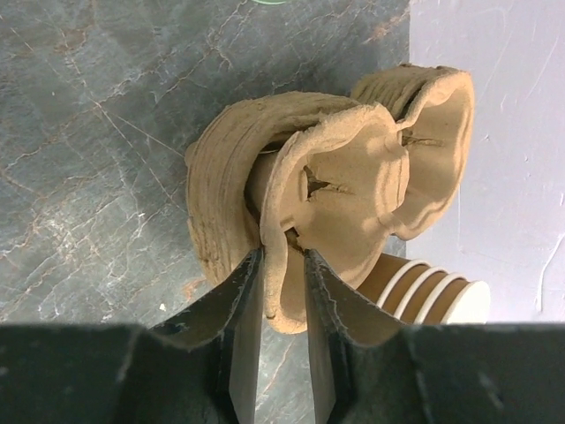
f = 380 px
Does the camera see point (342,21) at a greater distance than point (181,58)? Answer yes or no. Answer: Yes
Does the camera see point (131,100) at a greater distance than point (526,189)? Answer yes or no. Answer: No
Does the camera see point (511,34) at a greater distance than point (214,313)? Answer yes or no. Answer: Yes
What's the z-distance of point (157,267) from the camera? [millimetres] Just the number. Answer: 218
From point (342,21), how far is point (157,267)? [millimetres] Just the number. Answer: 206
If you measured straight from point (511,34) to point (131,100) with a ruler, what would you get? [millimetres] Just the number. Answer: 306
